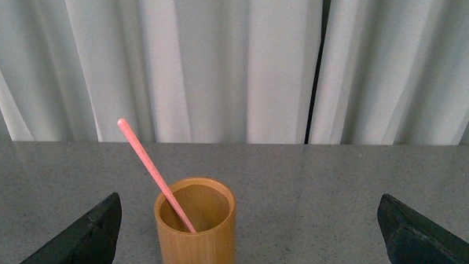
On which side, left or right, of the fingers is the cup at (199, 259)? left
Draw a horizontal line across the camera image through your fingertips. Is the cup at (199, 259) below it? yes
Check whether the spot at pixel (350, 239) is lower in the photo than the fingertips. yes
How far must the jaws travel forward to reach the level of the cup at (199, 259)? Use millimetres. 117
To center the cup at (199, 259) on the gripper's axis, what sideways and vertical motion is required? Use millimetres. 26 to the left, 180 down
